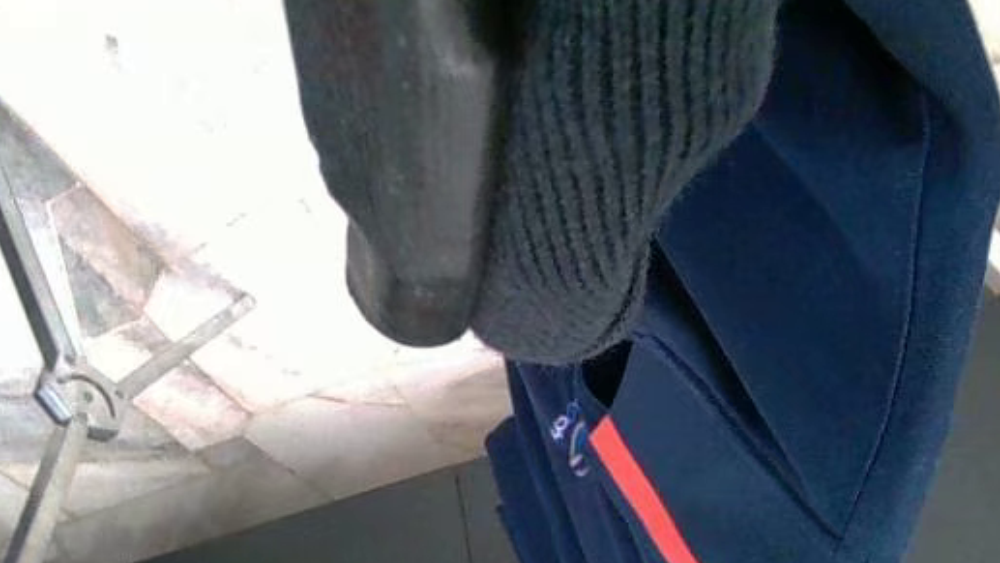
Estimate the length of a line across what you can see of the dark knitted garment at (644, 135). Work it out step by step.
Actual span ≈ 2.0 cm
Edges: (509, 105), (717, 152)
Span in pixels = √((717 − 509)² + (152 − 105)²) = 213 px
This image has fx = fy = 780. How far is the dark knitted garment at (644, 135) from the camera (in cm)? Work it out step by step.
Distance = focal length × actual span ÷ span in pixels = 780 × 2.0 ÷ 213 = 7.3 cm
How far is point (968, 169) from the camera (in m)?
0.145
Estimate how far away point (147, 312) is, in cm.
100.8
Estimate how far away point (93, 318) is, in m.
1.002
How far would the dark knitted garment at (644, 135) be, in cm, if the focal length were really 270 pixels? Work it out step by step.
Distance = focal length × actual span ÷ span in pixels = 270 × 2.0 ÷ 213 = 2.5 cm
